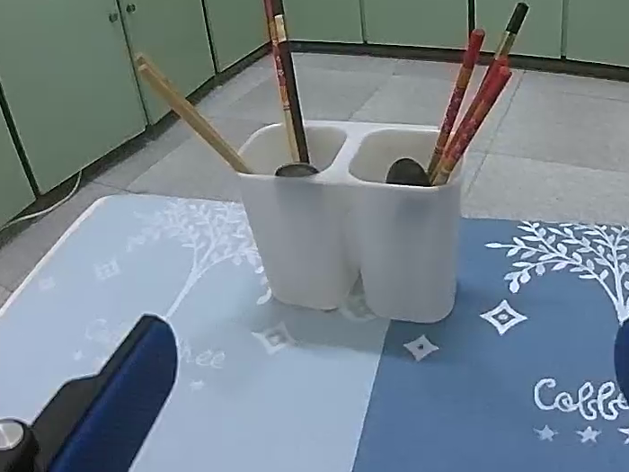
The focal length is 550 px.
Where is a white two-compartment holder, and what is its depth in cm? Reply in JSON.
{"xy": [337, 226], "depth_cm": 35.9}
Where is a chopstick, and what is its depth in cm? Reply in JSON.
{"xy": [147, 67], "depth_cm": 28.8}
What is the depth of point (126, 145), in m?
1.779
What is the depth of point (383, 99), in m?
1.950
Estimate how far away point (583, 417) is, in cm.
30.6
